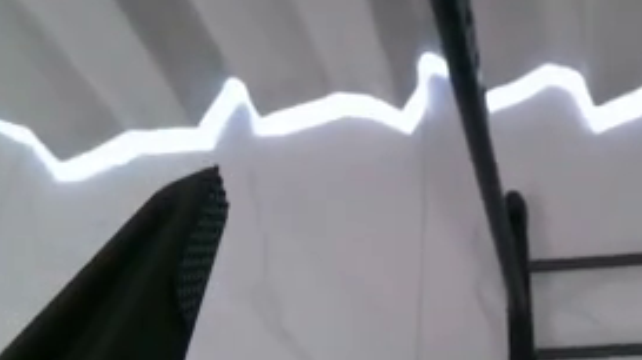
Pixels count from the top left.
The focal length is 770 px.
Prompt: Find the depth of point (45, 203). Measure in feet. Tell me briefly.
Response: Close to 4.6 feet.

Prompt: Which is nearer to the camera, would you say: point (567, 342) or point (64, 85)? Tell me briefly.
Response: That's point (567, 342).

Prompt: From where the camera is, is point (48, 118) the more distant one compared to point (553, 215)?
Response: yes

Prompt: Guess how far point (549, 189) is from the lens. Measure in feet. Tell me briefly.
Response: It's about 3.9 feet away.

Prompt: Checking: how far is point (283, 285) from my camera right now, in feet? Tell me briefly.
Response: Point (283, 285) sits about 4.0 feet away.

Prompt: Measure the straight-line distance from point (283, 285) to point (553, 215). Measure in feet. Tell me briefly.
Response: That's roughly 1.4 feet.

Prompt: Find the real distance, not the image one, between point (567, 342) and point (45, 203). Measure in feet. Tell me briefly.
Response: Straight line: 3.0 feet.

